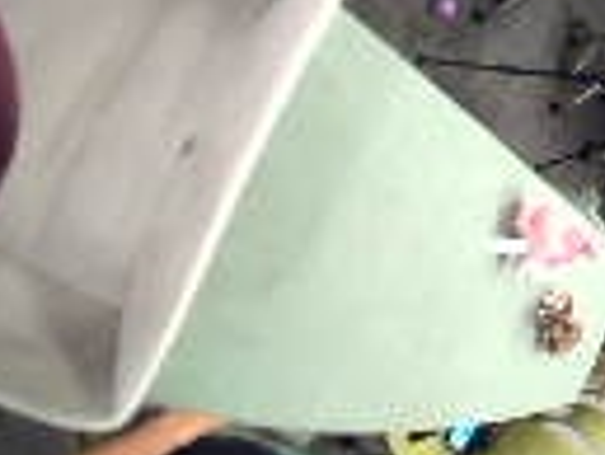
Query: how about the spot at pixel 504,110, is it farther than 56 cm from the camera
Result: Yes
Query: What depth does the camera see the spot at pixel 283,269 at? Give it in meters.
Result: 0.329 m
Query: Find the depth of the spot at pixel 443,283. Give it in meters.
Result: 0.396 m
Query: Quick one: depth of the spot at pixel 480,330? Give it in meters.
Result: 0.443 m
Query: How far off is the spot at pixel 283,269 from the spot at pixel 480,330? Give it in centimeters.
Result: 29.2 cm
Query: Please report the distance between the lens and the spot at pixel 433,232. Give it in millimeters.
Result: 374 mm
